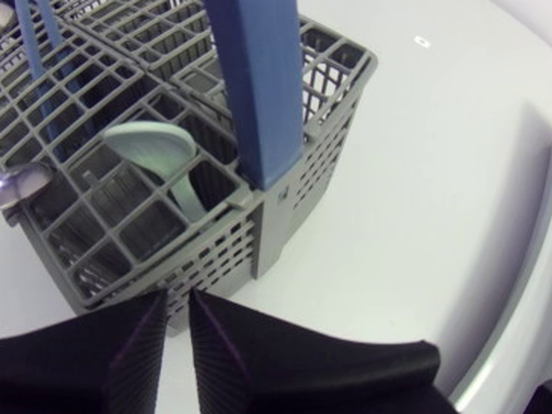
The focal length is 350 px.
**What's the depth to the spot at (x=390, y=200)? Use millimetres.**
241 millimetres, roughly.

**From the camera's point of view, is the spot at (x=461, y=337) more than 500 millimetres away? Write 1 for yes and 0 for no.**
0

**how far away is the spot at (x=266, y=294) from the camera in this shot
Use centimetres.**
I'd say 20.8 centimetres.

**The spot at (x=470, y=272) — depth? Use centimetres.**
I'd say 22.1 centimetres.

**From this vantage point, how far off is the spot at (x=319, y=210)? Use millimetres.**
I'd say 234 millimetres.

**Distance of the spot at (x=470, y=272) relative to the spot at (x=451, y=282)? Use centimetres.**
It's about 2.1 centimetres.

